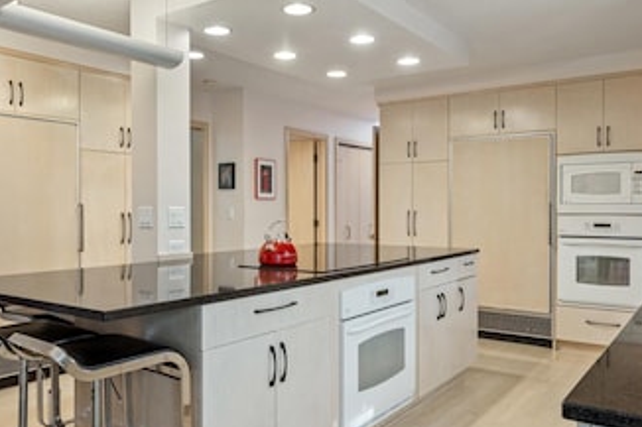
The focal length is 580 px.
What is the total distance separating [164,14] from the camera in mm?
3109

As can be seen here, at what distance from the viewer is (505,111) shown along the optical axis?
5.04 m

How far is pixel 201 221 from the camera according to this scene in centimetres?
583

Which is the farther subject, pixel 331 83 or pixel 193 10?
pixel 331 83

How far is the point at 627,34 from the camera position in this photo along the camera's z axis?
4.11 metres

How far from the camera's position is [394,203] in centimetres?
563

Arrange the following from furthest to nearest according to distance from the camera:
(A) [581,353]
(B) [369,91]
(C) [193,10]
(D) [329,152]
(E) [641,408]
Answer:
1. (D) [329,152]
2. (B) [369,91]
3. (A) [581,353]
4. (C) [193,10]
5. (E) [641,408]

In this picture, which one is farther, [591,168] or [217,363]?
[591,168]

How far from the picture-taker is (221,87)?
221 inches

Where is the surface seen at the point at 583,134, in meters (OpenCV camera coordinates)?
(2.11, -0.63, 4.68)

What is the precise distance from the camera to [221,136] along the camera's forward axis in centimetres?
575

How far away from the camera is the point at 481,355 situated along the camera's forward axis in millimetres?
4551

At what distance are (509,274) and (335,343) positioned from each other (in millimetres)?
2927

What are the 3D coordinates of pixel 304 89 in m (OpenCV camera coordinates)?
(-0.17, -1.24, 5.77)

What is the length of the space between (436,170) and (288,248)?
2952mm

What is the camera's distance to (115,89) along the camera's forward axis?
426 centimetres

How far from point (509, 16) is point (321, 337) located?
249 cm

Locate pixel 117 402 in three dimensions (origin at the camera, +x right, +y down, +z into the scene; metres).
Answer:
(-0.77, 0.71, 2.16)

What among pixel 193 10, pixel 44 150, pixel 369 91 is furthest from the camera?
pixel 369 91

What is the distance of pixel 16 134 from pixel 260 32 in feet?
5.74

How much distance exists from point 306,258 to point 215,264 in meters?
0.52

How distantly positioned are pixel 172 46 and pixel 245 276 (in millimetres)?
1533

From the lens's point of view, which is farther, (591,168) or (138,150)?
(591,168)
